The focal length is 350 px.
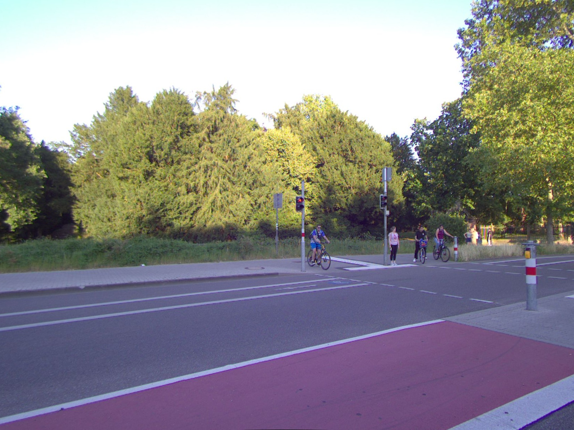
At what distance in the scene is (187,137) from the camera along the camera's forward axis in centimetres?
3637

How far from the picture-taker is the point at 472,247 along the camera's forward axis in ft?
63.2

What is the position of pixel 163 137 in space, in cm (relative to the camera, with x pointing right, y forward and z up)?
(-1209, 3472, 734)

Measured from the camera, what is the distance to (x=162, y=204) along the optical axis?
106 feet

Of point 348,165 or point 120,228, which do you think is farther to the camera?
point 348,165

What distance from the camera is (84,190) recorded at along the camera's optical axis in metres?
37.7

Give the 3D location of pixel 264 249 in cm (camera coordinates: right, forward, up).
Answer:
(-120, 1864, -174)

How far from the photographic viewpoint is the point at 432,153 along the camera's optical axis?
48.7 meters

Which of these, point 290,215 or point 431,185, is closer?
point 290,215

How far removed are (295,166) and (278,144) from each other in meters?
3.66

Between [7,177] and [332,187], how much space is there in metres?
35.4

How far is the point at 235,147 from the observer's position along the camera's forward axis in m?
35.1

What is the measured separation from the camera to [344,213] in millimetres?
41685

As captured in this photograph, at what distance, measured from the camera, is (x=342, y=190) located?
38.9 m

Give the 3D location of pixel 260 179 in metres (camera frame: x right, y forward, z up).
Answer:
(-2.55, 34.62, 3.34)

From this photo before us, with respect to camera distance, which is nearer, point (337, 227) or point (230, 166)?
point (230, 166)

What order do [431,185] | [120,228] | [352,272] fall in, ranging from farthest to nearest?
[431,185] → [120,228] → [352,272]

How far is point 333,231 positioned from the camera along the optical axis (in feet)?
125

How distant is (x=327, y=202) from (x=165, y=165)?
55.5 feet

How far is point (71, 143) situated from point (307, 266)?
38776mm

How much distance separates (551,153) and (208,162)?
89.3ft

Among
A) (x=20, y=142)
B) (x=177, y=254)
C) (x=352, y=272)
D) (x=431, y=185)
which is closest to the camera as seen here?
(x=352, y=272)

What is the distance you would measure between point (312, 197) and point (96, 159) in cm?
2988
